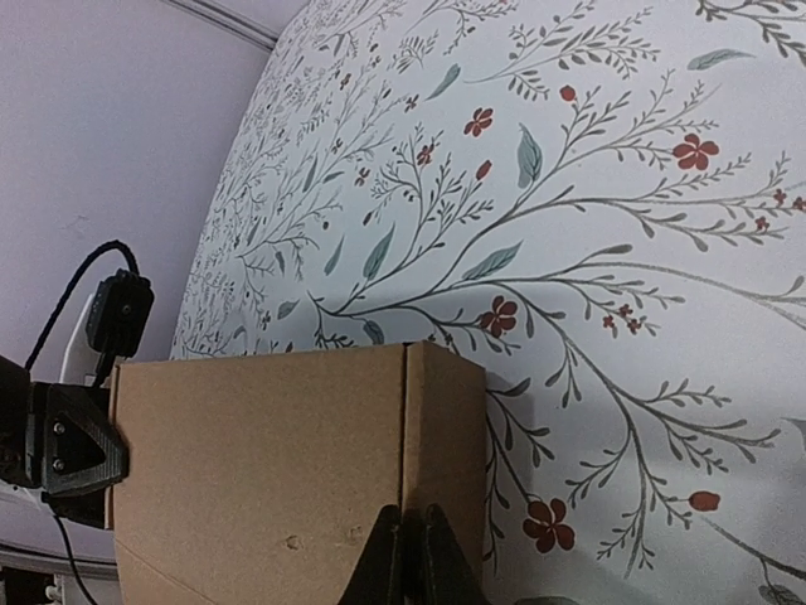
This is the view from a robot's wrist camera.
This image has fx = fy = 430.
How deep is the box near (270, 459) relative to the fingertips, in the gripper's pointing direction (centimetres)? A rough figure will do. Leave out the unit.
3
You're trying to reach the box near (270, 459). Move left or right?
left
